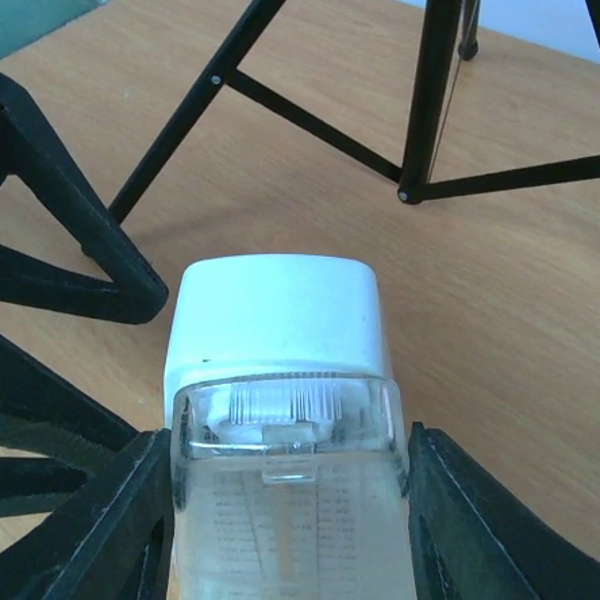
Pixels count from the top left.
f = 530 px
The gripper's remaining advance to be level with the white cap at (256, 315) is 0.010 meters.
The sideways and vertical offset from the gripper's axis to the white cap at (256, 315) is 0.006 meters left and 0.024 meters up.
